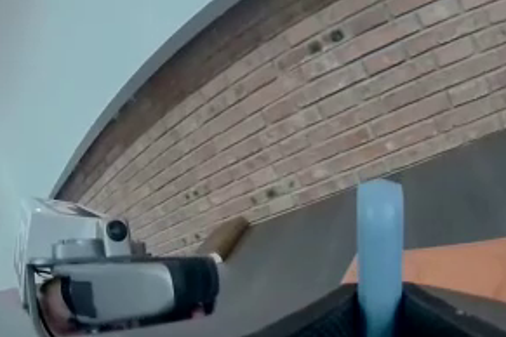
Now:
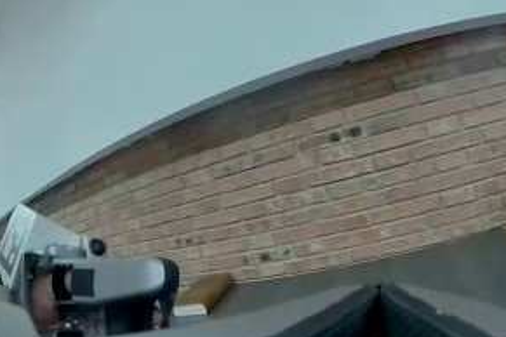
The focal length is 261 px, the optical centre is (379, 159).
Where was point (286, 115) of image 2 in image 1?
[258, 35]
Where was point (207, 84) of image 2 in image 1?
[166, 23]
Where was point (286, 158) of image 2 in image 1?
[268, 83]
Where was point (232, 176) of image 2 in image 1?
[219, 116]
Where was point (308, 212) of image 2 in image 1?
[304, 137]
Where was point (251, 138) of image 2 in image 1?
[228, 70]
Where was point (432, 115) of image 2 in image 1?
[423, 0]
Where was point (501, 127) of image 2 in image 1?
out of view
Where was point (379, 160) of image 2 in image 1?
[370, 64]
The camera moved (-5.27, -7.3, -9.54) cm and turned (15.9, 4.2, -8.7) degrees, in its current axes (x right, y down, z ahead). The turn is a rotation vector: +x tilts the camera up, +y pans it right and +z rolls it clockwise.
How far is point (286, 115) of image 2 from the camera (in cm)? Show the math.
Same point in image 1: (258, 35)
Lens distortion: too large to triangulate
Depth by eye ≈ 84.1 cm
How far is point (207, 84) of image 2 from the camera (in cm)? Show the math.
Same point in image 1: (166, 23)
Lens distortion: too large to triangulate
Depth by eye ≈ 70.5 cm
